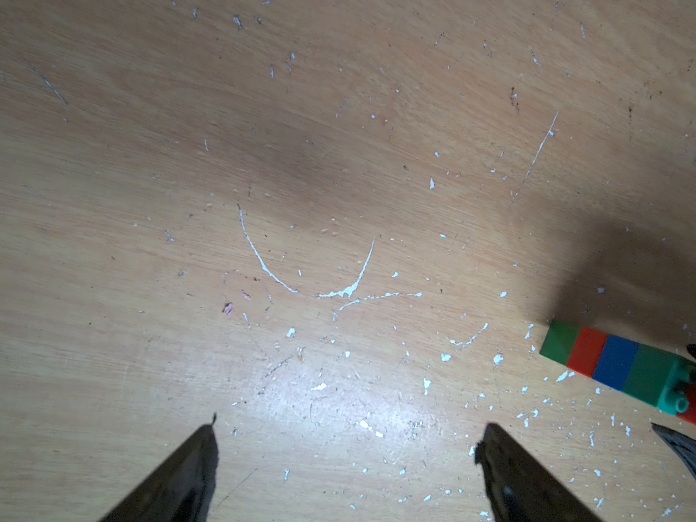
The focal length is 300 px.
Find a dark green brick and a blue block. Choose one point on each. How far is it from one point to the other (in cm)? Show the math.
Dark green brick: at (561, 337), depth ≈ 25.2 cm
Blue block: at (614, 365), depth ≈ 19.8 cm
Offset across the image ≈ 0.7 cm
Depth offset = 25.2 - 19.8 = 5.4 cm
Straight-line distance = sqrt(offset across the image^2 + depth offset^2) = sqrt(0.7^2 + 5.4^2) = 5.4 cm
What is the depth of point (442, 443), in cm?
25.7
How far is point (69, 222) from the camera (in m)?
0.184
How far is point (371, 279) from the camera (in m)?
0.228
